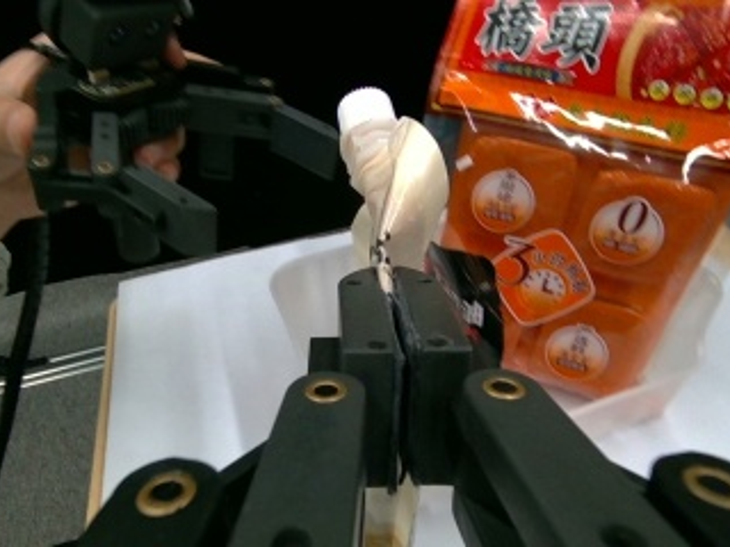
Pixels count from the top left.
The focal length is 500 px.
Measure the straight-line distance from the pouch at pixel [393, 172] to point [400, 427]. A rough figure will do. Answer: 7 cm
What depth would a depth sensor at the camera report for point [222, 290]? A rough figure will do. Answer: 44 cm
Figure out whether point [719, 149] or the pouch at pixel [393, 172] is nearer the camera. Answer: The pouch at pixel [393, 172]
